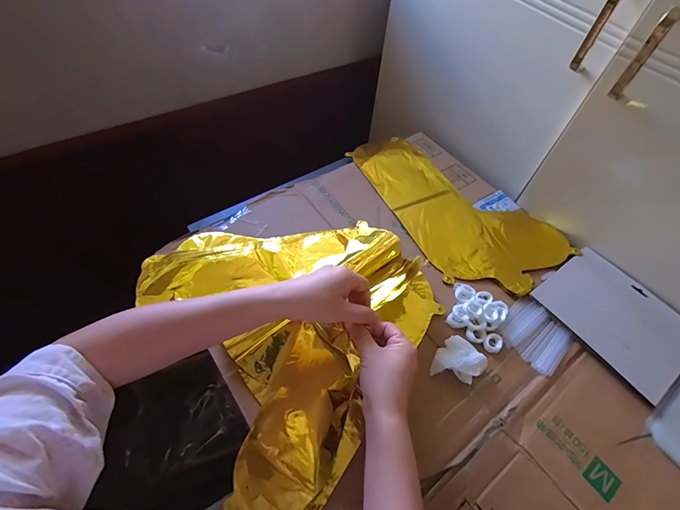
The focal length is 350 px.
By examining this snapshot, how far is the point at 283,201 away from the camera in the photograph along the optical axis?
628mm

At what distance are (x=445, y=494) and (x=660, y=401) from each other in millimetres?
315

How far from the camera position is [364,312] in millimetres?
389

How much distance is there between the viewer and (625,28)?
0.442 meters

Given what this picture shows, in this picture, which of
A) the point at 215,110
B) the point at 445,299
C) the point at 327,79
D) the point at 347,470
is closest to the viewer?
the point at 347,470

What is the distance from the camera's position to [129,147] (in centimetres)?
86.6

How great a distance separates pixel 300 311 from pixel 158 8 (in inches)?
25.62

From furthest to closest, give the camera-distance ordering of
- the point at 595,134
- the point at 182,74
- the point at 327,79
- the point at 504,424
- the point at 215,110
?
the point at 327,79, the point at 215,110, the point at 182,74, the point at 595,134, the point at 504,424

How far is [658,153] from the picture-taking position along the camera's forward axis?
528 mm

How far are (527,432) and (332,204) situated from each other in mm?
431

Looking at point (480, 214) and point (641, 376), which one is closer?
point (641, 376)

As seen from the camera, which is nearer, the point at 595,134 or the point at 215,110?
the point at 595,134

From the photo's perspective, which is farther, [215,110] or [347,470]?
[215,110]

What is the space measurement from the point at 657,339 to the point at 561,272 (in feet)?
0.492

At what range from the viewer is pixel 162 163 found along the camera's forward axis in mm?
968

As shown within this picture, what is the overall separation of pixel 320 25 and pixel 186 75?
349 millimetres

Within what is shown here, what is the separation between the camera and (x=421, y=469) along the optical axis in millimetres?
397

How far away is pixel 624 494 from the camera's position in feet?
1.316

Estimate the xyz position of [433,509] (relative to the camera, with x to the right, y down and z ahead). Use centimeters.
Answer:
(10.1, 27.4, 38.0)

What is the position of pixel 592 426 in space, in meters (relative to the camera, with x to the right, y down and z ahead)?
(0.314, 0.213, 0.439)

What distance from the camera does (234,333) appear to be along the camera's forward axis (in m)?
0.375

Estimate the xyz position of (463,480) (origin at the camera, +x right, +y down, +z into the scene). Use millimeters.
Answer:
(139, 253, 397)

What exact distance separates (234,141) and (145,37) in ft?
1.154
